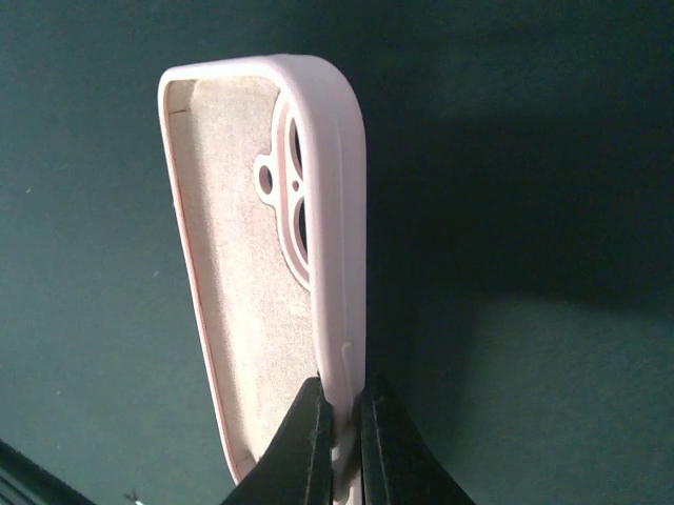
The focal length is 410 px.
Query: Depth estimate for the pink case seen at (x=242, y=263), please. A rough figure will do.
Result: About 12 cm.
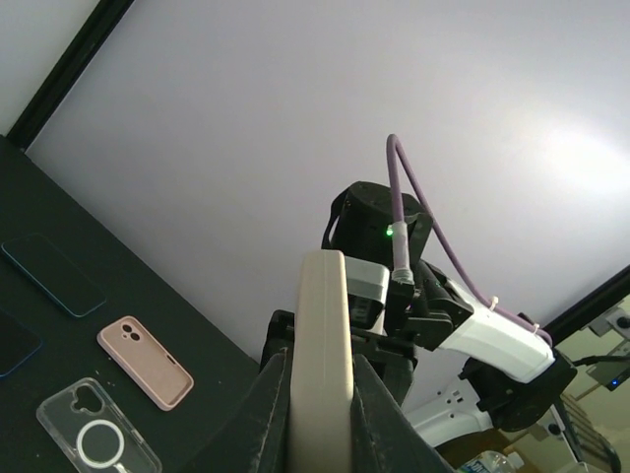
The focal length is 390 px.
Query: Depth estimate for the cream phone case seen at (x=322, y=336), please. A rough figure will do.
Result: About 8 cm.
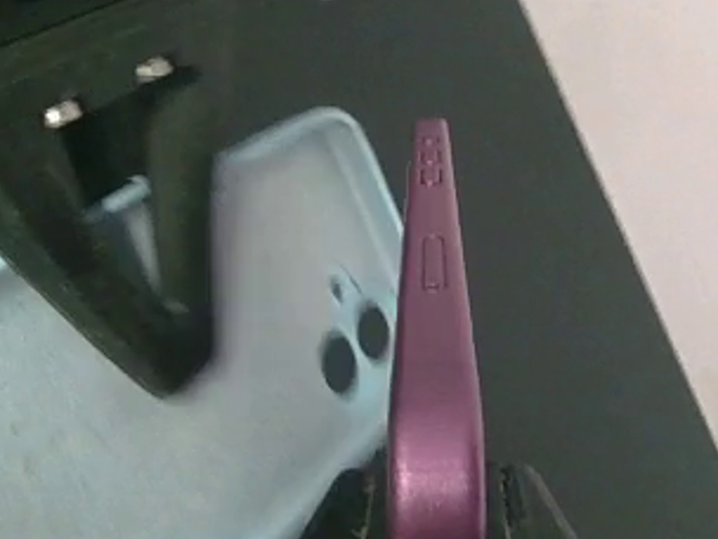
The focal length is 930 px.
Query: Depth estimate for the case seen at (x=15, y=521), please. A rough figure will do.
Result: About 15 cm.
